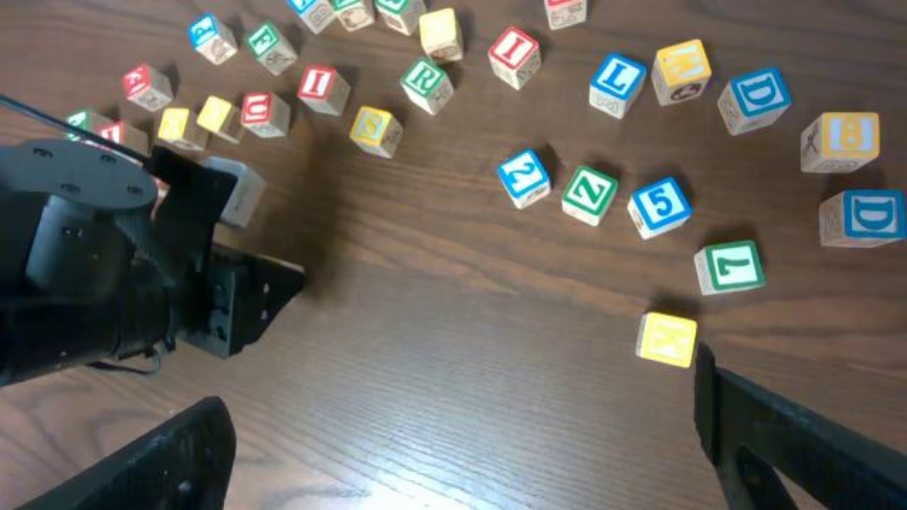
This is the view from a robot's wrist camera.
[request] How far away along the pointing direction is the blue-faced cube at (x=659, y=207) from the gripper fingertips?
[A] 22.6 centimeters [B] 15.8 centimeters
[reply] A
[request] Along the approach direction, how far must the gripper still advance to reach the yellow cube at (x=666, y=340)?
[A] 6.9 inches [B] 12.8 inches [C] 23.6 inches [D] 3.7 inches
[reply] A
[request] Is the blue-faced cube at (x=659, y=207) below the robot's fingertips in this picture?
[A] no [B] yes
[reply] A
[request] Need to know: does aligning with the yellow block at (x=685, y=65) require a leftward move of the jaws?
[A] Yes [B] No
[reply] B
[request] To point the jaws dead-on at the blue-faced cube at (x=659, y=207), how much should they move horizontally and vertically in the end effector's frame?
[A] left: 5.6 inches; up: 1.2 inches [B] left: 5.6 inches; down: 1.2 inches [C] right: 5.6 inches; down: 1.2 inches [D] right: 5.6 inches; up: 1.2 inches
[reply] C
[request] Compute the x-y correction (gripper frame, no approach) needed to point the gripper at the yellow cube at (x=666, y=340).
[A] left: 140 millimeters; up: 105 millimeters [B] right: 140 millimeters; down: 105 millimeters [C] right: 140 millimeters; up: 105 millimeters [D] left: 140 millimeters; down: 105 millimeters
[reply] B
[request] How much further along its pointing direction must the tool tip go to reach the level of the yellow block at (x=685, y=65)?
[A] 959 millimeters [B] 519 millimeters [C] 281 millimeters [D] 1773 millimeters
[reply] C
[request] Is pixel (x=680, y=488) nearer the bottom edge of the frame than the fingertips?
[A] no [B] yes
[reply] B
